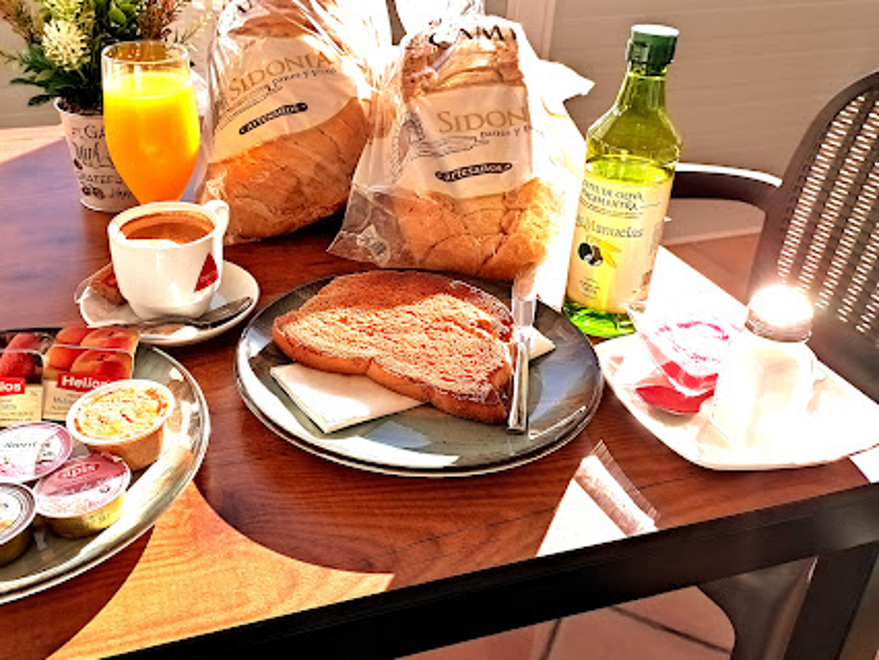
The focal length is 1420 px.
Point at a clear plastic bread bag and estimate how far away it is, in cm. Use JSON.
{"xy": [463, 141], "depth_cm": 118.0}
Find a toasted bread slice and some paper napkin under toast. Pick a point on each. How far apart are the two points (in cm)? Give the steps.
Toasted bread slice: at (407, 339), depth ≈ 106.1 cm
Paper napkin under toast: at (353, 392), depth ≈ 102.2 cm
Difference in the image plane ≈ 5.5 cm
Depth difference = 106.1 − 102.2 = 3.9 cm
Total distance = √(difference in the image plane² + depth difference²) = √(5.5² + 3.9²) = 6.7 cm
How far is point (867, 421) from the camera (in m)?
1.004
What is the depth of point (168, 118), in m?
1.234
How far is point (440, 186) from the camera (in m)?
1.189
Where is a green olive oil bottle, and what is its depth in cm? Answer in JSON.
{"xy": [626, 190], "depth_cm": 108.0}
